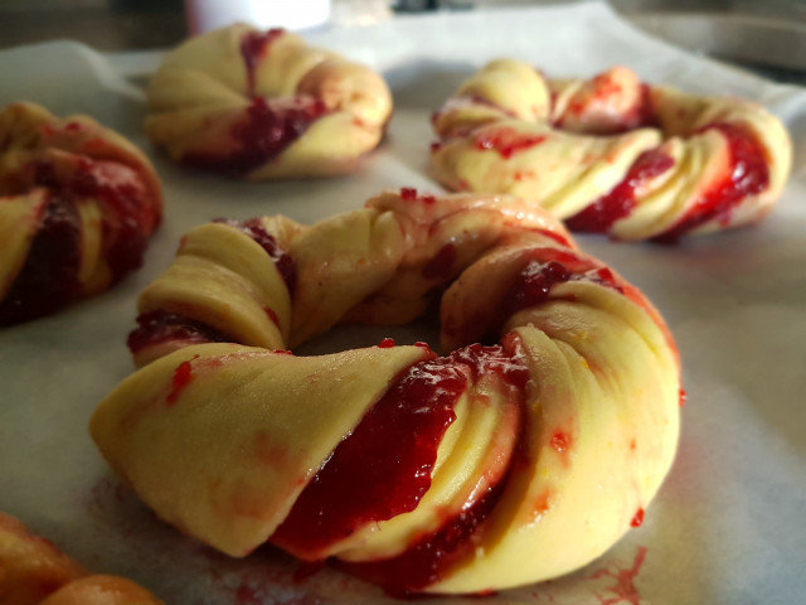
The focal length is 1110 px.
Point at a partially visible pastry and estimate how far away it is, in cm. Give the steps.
Location: (612, 150)
Opposite edges: (433, 125), (786, 175)
Size in the image = √((786 − 433)² + (175 − 125)²) = 357 px
Actual size ≈ 9.9 cm
Distance from the camera = focal length × actual size ÷ size in the image = 1110 × 9.9 ÷ 357 = 30.8 cm
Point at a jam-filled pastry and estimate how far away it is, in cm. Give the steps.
Location: (388, 406)
Opposite edges: (121, 386), (675, 406)
Size in the image = √((675 − 121)² + (406 − 386)²) = 554 px
Actual size ≈ 9.6 cm
Distance from the camera = focal length × actual size ÷ size in the image = 1110 × 9.6 ÷ 554 = 19.2 cm
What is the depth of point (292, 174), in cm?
32.9
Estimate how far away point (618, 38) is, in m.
0.418
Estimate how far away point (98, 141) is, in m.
0.287
